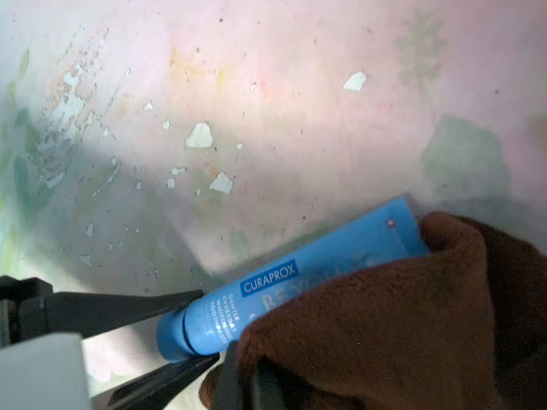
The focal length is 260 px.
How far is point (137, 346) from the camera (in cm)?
19.9
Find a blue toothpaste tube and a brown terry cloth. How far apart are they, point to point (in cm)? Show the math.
Blue toothpaste tube: pixel (379, 238), depth ≈ 12.2 cm
Brown terry cloth: pixel (504, 367), depth ≈ 10.4 cm
Offset across the image ≈ 6.0 cm
Depth offset = 12.2 − 10.4 = 1.8 cm
Straight-line distance = √(offset across the image² + depth offset²) = √(6.0² + 1.8²) = 6.3 cm
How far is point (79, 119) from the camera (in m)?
0.239
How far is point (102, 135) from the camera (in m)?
0.226
